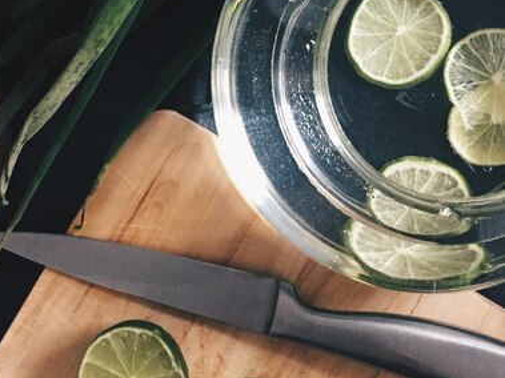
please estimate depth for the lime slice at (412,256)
Approximately 68.1 cm
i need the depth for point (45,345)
Approximately 71.8 cm
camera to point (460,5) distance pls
Approximately 69.3 cm
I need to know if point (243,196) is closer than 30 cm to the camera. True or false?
False
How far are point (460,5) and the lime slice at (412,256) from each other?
Approximately 10.9 cm
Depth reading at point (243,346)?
Approximately 71.1 cm
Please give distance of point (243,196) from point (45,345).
Approximately 11.1 cm
